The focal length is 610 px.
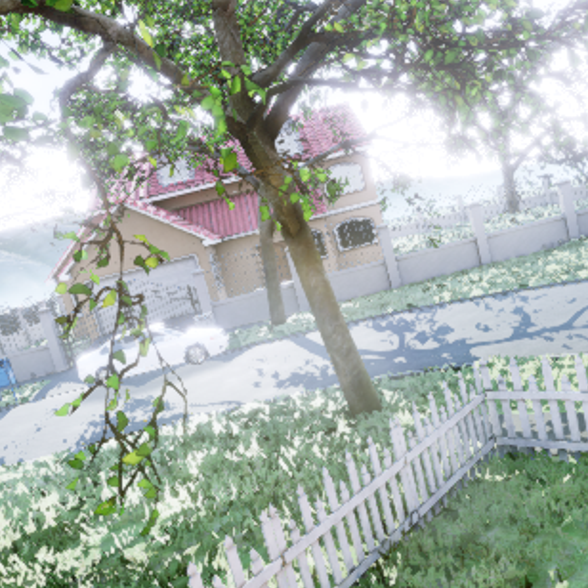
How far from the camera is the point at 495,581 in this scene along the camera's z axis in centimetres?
477

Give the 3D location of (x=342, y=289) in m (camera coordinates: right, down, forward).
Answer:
(1.97, -0.14, 23.88)

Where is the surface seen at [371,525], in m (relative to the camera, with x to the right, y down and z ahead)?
(0.78, 2.32, 5.97)

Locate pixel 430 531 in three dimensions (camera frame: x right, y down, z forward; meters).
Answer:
(1.30, 2.25, 5.61)

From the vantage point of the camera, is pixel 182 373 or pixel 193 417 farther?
pixel 182 373

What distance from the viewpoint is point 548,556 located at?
4894 mm

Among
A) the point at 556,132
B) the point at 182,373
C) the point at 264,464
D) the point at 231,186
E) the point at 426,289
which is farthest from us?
the point at 231,186

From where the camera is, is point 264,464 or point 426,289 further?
point 426,289

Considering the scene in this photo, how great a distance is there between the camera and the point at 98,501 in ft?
30.4

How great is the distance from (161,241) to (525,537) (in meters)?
24.3

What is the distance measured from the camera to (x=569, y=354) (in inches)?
421

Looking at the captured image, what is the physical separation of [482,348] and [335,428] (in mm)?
4164

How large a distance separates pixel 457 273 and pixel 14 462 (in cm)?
1610

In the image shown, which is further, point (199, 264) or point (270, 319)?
point (199, 264)

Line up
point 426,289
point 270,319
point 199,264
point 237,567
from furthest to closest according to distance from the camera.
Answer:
point 199,264, point 270,319, point 426,289, point 237,567

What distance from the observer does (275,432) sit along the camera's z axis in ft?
32.6

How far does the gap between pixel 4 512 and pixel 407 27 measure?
870cm

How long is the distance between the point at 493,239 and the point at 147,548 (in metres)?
20.0

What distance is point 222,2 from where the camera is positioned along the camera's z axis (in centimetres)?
884

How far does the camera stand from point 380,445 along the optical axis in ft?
25.9

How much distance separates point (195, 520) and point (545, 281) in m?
13.5

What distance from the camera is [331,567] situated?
504 centimetres

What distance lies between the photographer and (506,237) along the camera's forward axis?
23.8 m
